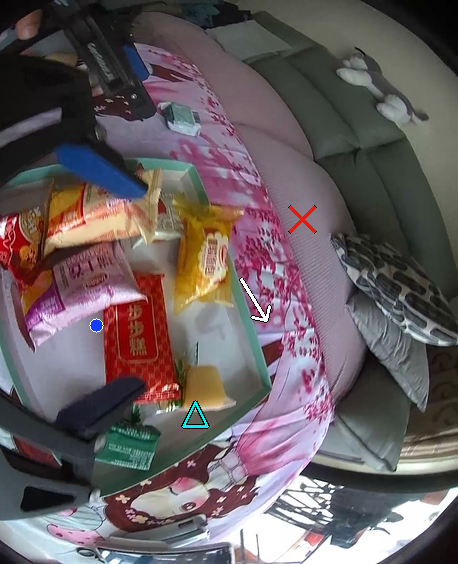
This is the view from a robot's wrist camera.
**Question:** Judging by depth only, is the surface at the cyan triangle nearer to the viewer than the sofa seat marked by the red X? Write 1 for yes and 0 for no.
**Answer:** 1

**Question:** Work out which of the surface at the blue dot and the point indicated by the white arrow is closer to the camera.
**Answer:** The surface at the blue dot

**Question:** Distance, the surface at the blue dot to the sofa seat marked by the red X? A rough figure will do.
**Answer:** 419 mm

